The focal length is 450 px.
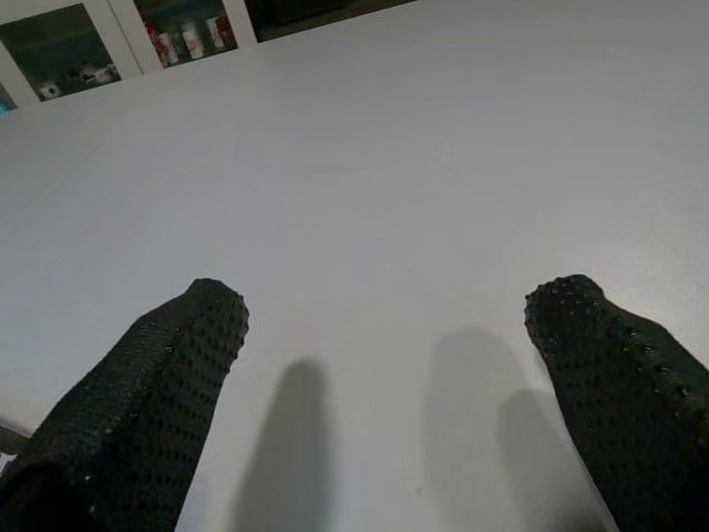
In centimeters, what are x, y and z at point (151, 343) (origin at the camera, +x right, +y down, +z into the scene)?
(-3.1, 1.2, 6.9)

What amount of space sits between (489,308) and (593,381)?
70 millimetres

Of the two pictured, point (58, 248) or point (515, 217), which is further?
point (58, 248)

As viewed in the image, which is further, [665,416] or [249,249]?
[249,249]

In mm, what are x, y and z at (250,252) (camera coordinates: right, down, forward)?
(-46, -5, 203)

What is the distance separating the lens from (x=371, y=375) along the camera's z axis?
138 millimetres

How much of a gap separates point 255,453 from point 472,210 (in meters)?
0.127

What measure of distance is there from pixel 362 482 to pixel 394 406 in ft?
0.076

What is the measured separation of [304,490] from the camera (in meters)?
0.114

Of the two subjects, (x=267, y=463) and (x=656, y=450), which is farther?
(x=267, y=463)

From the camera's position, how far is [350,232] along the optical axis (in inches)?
7.76

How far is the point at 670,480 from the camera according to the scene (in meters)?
0.060

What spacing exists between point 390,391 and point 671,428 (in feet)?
0.263

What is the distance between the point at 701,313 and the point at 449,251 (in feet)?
0.264

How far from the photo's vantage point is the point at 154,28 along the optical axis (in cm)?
106.7

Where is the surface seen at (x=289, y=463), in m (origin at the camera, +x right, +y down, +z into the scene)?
(-0.017, 0.054, 0.120)

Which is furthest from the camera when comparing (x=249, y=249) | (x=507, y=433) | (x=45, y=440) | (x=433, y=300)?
(x=249, y=249)

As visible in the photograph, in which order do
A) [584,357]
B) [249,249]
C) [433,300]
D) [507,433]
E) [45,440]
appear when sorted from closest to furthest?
[45,440] < [584,357] < [507,433] < [433,300] < [249,249]

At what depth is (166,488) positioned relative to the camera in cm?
6.7

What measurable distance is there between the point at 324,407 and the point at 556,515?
65 millimetres

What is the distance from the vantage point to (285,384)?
5.57 inches

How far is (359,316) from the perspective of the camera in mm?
157

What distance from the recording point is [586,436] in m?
0.078
